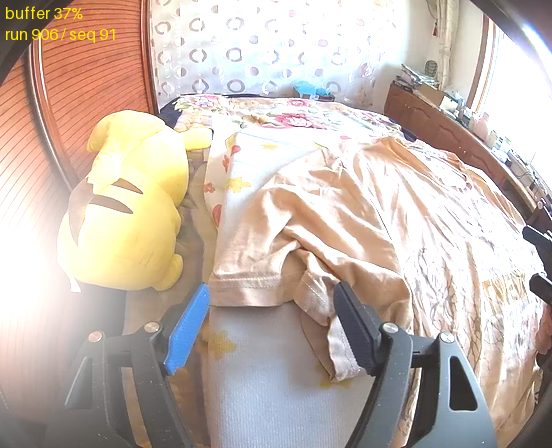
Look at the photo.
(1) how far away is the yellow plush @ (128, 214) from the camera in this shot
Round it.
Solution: 27 cm
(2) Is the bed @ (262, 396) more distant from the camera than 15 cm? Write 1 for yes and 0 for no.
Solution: 0
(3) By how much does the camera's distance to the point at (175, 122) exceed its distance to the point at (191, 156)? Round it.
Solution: 22 cm
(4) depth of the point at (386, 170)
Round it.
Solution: 24 cm
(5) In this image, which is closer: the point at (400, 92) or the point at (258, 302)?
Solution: the point at (258, 302)
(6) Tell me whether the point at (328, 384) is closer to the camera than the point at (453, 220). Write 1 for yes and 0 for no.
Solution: 1
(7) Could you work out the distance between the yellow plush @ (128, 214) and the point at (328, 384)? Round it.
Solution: 33 cm
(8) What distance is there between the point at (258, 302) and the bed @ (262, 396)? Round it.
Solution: 6 cm
